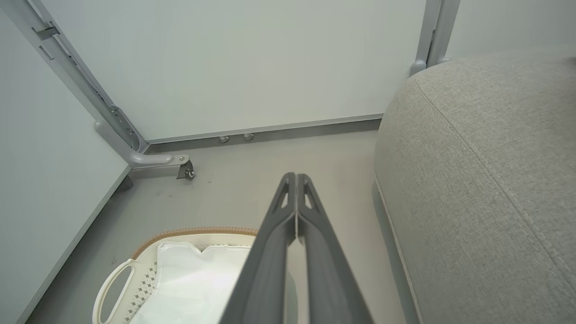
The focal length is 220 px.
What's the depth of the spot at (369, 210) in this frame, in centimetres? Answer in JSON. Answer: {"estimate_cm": 55.6}
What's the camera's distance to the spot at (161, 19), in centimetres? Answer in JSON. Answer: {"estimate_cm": 54.6}
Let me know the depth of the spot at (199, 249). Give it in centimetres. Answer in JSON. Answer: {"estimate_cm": 45.0}
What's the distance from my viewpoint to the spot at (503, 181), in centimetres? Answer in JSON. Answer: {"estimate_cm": 19.4}
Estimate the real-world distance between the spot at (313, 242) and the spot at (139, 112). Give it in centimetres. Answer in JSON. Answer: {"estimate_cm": 87.5}
